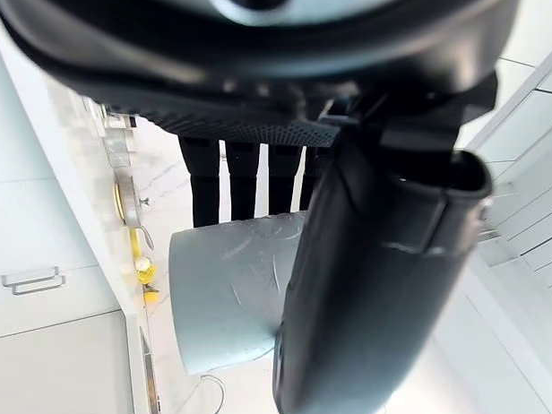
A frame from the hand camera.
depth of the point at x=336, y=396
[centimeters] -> Around 6.4 centimeters.
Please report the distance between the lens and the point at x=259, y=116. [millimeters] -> Around 57 millimeters.
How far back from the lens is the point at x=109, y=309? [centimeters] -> Around 109.2 centimeters.
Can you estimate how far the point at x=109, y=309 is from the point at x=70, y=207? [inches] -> Around 26.2 inches.
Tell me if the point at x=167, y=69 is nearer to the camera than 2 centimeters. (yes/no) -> No.
